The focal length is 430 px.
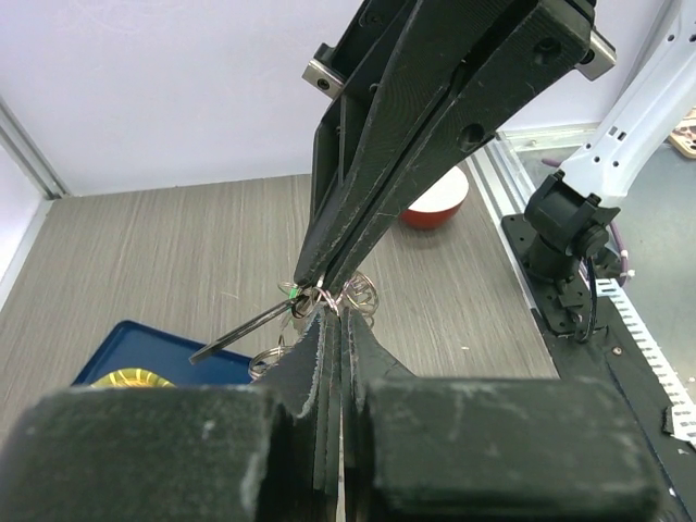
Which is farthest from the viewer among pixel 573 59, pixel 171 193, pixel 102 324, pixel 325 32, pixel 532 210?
pixel 171 193

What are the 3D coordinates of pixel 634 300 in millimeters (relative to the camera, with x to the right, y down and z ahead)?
(366, 48, 542)

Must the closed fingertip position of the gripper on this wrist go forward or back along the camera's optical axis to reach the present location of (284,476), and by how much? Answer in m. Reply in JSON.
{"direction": "back", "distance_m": 0.105}

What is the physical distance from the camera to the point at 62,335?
0.546m

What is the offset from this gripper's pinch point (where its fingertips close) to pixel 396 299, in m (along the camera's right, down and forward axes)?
(0.065, 0.029, 0.411)

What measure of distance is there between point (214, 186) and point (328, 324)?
2.131 feet

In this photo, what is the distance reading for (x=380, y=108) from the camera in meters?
0.137

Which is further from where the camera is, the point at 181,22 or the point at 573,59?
the point at 181,22

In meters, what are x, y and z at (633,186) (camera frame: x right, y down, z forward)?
(0.453, -0.122, 0.672)

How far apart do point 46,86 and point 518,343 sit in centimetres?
74.7

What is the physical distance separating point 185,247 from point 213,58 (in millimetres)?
278

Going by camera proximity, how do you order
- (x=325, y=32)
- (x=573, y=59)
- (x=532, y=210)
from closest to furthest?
(x=573, y=59), (x=532, y=210), (x=325, y=32)

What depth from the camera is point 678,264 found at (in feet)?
1.881

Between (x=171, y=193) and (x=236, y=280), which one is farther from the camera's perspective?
(x=171, y=193)

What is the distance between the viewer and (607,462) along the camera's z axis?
0.101 feet

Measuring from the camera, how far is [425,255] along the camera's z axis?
0.605 metres

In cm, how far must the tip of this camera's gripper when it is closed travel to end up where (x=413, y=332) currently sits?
39.5

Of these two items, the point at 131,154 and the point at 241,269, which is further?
the point at 131,154

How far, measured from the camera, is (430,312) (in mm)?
545

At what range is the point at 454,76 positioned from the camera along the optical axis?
0.440 feet

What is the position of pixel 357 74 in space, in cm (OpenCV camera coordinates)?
(0.3, -7.3, 16.4)

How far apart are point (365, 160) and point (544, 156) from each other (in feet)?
2.279

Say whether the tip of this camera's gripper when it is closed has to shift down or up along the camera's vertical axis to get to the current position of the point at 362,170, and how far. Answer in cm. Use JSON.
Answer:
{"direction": "up", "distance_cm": 5.0}

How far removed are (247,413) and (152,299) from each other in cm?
60.1

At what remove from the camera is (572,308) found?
528mm

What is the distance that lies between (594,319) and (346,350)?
507mm

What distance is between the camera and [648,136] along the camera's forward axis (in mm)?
406
